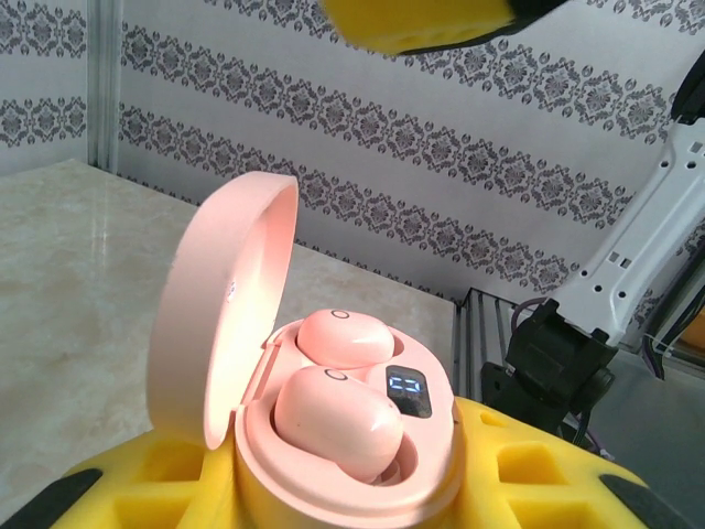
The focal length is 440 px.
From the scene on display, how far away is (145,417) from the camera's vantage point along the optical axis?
36.0 cm

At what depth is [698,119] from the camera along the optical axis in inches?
13.67

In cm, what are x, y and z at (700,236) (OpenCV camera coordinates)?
(51.9, -4.6, 62.7)

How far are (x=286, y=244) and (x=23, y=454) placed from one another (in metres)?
0.328

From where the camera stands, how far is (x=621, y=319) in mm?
365

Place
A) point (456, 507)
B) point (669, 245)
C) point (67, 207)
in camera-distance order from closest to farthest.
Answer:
point (456, 507), point (669, 245), point (67, 207)

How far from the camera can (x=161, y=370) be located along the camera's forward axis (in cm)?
5.6

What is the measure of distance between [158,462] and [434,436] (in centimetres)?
4.4

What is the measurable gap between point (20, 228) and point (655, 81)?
0.850 m

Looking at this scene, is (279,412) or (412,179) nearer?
(279,412)

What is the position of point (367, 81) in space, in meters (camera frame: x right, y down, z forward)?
(0.034, -0.287, 0.662)

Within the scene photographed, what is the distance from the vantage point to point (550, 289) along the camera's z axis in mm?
718

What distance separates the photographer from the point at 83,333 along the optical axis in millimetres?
421

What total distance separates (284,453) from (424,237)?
692 mm

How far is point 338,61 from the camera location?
26.03 inches

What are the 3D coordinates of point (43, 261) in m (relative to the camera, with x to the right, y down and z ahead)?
(-0.350, -0.007, 0.497)

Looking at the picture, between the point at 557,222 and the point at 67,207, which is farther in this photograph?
the point at 557,222

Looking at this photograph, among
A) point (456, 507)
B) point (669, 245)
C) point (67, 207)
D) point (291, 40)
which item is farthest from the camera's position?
point (291, 40)

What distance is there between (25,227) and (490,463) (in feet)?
2.135

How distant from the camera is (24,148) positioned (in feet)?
2.222

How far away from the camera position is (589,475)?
6.2 centimetres

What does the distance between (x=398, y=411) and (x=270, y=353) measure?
0.031 metres

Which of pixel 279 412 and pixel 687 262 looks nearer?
pixel 279 412
